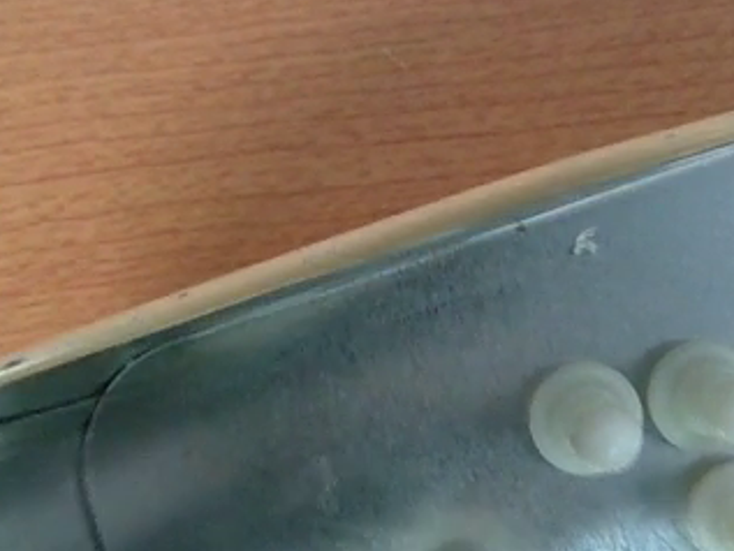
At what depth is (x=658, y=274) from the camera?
127 millimetres

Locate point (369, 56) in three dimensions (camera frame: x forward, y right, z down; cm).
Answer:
(13.7, 0.1, -3.2)

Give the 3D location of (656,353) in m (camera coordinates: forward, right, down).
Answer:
(0.127, 0.042, 0.011)

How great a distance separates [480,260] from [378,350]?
0.064ft

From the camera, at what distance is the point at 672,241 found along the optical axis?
127 millimetres

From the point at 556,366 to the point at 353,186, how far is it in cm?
4.0

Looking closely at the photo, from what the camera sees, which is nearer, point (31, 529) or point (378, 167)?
point (31, 529)

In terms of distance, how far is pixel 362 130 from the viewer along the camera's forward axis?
0.14m

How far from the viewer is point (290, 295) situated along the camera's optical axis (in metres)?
0.13

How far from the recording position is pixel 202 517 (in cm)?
13.2

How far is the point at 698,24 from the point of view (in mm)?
133

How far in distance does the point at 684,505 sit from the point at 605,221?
0.141 ft

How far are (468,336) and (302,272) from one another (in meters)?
0.05

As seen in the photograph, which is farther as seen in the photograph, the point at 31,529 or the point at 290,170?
the point at 290,170

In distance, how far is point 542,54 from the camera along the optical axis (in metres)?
0.13

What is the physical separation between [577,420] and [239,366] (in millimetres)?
49

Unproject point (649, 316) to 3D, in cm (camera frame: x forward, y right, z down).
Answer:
(12.7, 4.1, 0.6)

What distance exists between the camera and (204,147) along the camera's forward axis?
0.14 meters

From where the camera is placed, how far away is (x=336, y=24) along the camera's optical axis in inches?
5.40
